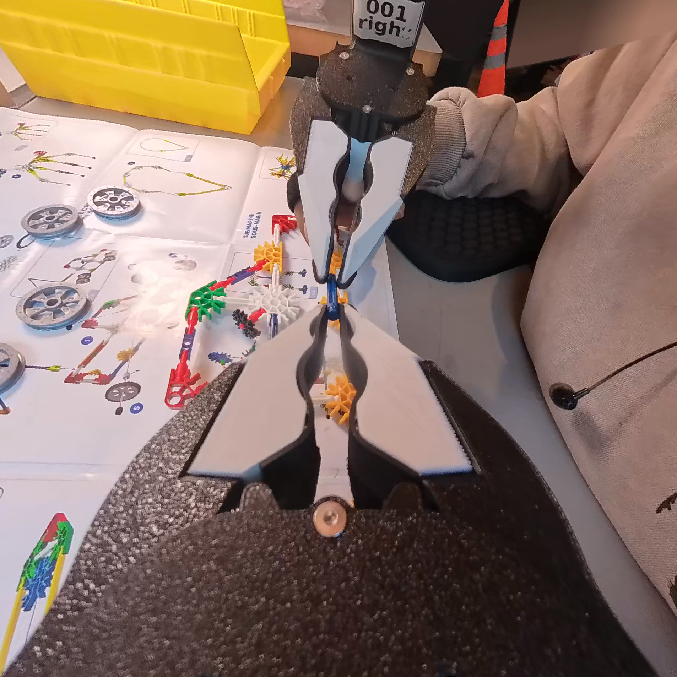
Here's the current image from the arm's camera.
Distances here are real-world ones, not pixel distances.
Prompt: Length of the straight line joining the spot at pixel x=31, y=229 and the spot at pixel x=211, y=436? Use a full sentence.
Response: A string stretched from the spot at pixel x=31, y=229 to the spot at pixel x=211, y=436 would measure 28.2 centimeters.

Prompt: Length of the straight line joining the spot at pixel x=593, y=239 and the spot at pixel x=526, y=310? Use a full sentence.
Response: A string stretched from the spot at pixel x=593, y=239 to the spot at pixel x=526, y=310 would measure 6.6 centimeters.

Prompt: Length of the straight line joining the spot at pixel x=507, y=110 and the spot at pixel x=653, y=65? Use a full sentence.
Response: A string stretched from the spot at pixel x=507, y=110 to the spot at pixel x=653, y=65 would measure 9.3 centimeters.

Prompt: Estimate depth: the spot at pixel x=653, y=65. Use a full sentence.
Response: In this image, the depth of the spot at pixel x=653, y=65 is roughly 20.6 centimeters.

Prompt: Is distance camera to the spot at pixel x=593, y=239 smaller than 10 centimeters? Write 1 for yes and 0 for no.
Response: 0

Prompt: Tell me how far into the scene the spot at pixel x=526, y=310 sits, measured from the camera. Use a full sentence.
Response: From the viewpoint of this photo, the spot at pixel x=526, y=310 is 24.1 centimeters away.

